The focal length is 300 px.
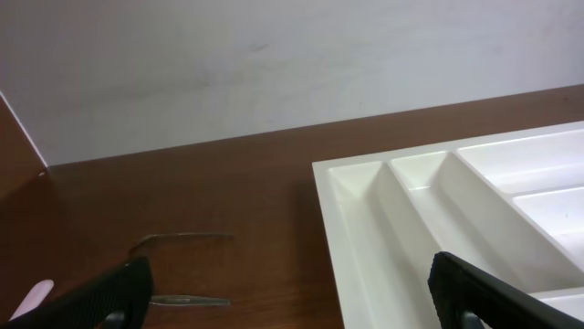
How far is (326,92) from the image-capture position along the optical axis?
59.5 centimetres

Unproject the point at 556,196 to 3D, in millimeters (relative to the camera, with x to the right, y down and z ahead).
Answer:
(266, 31, 297)

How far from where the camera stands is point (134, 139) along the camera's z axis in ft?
2.053

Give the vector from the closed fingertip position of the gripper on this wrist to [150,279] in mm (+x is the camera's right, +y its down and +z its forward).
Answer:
(-46, 4, 1)

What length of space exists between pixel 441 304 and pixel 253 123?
561 millimetres

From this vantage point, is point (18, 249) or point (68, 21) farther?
point (68, 21)

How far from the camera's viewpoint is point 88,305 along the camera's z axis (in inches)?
2.66

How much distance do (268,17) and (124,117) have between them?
1.154 feet

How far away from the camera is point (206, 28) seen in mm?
530

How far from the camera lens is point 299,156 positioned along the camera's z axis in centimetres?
52.5

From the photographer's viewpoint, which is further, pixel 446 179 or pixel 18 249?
pixel 18 249

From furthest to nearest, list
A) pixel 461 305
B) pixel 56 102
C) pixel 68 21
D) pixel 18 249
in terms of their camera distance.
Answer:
pixel 56 102
pixel 68 21
pixel 18 249
pixel 461 305

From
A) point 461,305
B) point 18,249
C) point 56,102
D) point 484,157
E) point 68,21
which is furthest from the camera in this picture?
point 56,102

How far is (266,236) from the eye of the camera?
37.1 centimetres

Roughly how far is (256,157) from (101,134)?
34.6cm

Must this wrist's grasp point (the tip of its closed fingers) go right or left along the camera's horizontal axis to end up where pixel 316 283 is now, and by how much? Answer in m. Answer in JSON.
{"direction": "right", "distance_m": 0.024}

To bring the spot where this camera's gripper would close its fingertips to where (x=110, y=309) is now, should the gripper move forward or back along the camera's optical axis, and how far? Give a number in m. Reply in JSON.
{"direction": "back", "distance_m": 0.020}

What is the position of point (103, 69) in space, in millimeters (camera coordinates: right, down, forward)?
(-360, -180, 556)

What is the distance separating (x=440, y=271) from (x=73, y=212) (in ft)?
1.845

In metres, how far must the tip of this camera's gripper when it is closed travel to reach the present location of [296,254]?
0.253

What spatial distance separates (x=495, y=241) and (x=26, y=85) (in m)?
0.804

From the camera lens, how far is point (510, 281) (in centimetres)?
27.8

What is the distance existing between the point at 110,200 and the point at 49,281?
165 millimetres

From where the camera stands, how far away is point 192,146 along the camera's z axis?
0.631 metres

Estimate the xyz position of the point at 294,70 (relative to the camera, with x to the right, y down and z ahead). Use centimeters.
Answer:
(0.1, -18.2, 57.1)

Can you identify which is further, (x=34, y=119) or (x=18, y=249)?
(x=34, y=119)

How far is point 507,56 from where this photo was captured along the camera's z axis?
22.58 inches
